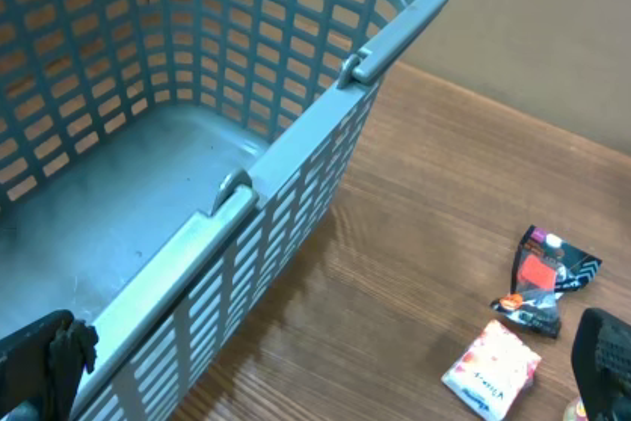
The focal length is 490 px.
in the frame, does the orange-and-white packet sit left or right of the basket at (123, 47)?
right

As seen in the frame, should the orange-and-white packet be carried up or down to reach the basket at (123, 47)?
up

